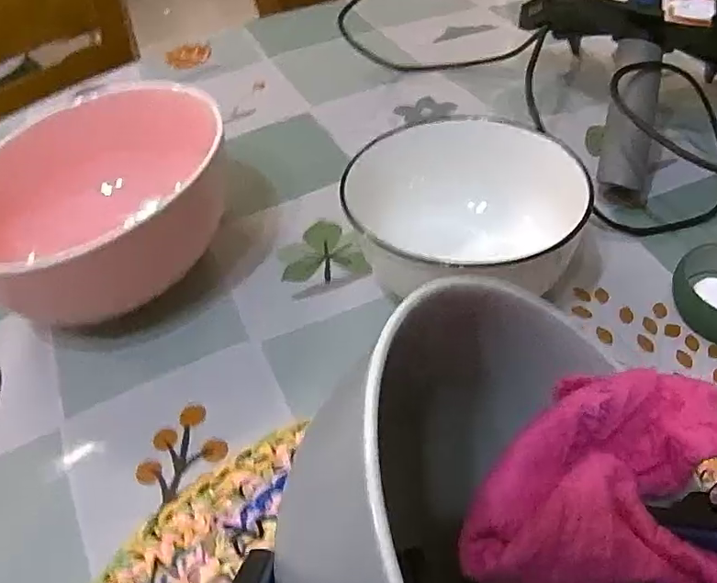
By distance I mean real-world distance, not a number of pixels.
the point at column 172, row 530 / the point at column 589, row 51 distance: 47.6cm
depth to the point at column 497, row 27: 56.0cm
the point at column 623, row 535 observed depth: 14.7cm
additional distance the point at column 172, row 530 beyond the point at column 420, row 429: 9.5cm
the point at column 517, row 56 depth: 51.7cm
